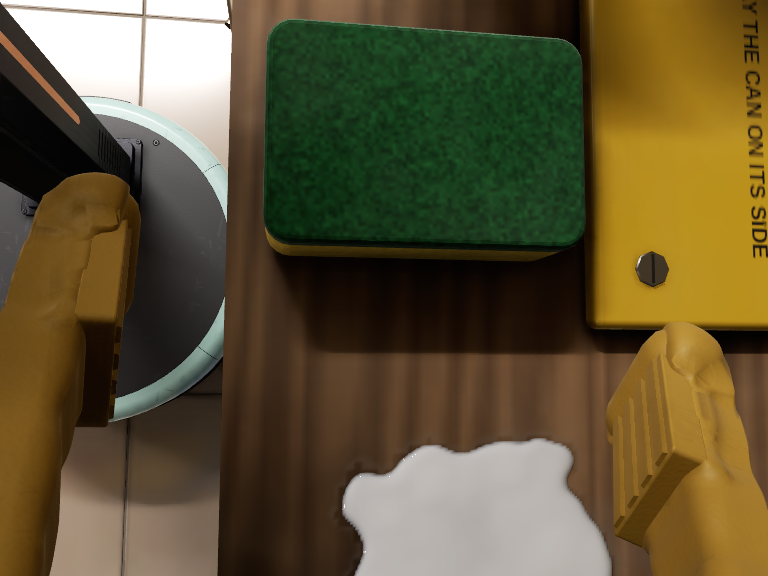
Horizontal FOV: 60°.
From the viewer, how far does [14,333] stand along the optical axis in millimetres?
86

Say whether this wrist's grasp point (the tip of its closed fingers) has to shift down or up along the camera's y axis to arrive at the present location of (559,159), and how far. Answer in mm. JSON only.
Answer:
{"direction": "up", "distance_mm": 43}

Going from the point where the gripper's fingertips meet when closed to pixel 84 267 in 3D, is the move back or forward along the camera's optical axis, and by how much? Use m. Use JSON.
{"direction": "back", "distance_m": 0.035}

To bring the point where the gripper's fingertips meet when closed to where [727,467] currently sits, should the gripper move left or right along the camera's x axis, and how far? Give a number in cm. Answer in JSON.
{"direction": "right", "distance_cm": 5.3}

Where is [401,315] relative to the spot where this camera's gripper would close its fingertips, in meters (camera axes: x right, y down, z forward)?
(0.004, 0.005, 0.083)

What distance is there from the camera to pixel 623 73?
22.7cm

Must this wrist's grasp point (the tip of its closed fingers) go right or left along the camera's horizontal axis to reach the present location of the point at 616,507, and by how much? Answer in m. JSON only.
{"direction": "right", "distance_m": 0.039}

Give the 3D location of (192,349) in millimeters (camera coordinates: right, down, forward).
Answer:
(-244, 78, 845)

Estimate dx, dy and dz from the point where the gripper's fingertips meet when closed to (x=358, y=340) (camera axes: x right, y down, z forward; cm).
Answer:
(-1.0, 1.3, 8.0)

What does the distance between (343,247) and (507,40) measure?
79 millimetres

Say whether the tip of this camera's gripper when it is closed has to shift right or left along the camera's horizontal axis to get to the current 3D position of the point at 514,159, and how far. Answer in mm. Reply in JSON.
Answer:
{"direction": "right", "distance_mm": 37}

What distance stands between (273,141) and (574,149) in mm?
89

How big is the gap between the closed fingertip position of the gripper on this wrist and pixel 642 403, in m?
0.051

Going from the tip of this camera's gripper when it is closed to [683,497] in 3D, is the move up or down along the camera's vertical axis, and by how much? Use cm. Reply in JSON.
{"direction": "down", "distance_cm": 2.8}

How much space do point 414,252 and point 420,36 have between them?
63 mm

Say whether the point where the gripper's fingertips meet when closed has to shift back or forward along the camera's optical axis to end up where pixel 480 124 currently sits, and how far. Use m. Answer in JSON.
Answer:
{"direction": "forward", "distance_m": 0.058}

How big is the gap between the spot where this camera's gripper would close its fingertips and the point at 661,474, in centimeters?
5.8

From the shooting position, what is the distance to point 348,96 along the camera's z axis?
0.189 meters

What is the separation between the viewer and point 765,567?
89 millimetres

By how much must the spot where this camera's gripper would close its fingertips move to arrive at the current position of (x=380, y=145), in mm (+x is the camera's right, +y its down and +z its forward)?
(-3, -45, 54)
